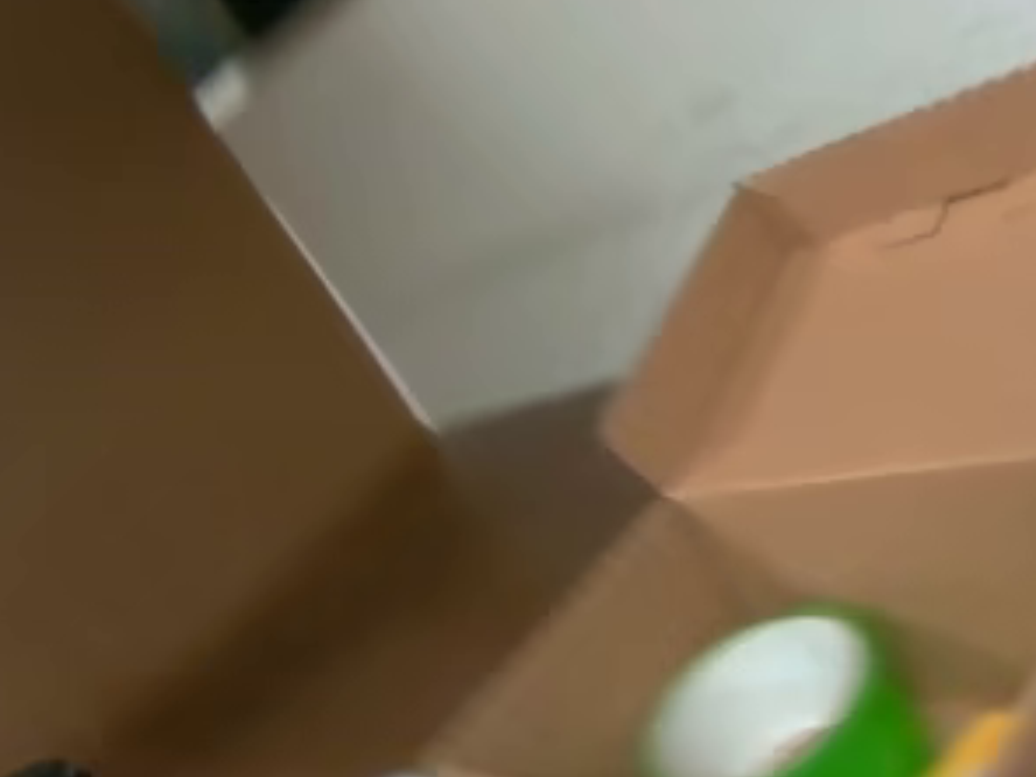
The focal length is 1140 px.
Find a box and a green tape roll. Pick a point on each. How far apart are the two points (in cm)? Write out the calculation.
Box: at (897, 407), depth ≈ 38.2 cm
Green tape roll: at (736, 740), depth ≈ 40.8 cm
Difference in the image plane ≈ 13.0 cm
Depth difference = 40.8 − 38.2 = 2.6 cm
Straight-line distance = √(difference in the image plane² + depth difference²) = √(13.0² + 2.6²) = 13.3 cm
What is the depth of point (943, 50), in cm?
62.3
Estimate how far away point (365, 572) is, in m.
0.860
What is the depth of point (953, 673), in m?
0.387
